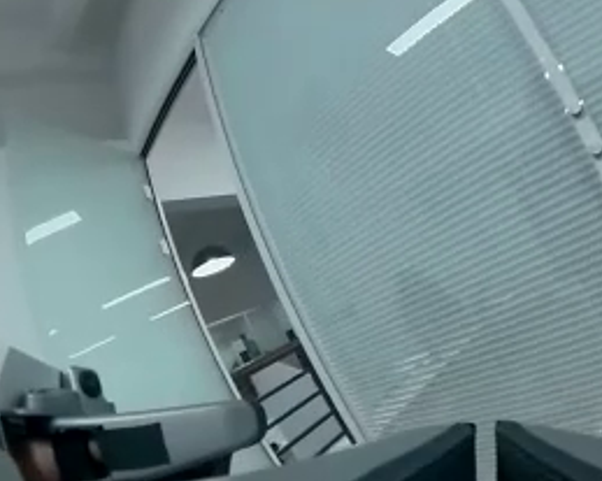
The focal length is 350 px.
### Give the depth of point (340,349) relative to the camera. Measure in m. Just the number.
1.186

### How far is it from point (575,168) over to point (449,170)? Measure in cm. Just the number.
30.7

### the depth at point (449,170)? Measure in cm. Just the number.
80.0

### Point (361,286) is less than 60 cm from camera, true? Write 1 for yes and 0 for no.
0

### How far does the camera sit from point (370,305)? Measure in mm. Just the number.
1053

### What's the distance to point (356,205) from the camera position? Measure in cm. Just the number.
103.2

